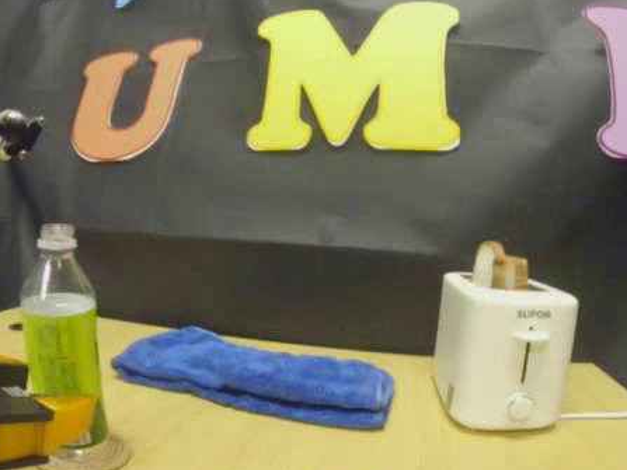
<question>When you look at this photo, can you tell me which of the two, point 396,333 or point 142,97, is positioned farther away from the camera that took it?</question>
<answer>point 142,97</answer>
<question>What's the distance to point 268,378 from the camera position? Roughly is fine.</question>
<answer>0.48m</answer>
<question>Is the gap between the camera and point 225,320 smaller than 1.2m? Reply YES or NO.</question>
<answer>YES</answer>
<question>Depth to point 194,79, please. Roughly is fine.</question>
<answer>0.81m</answer>
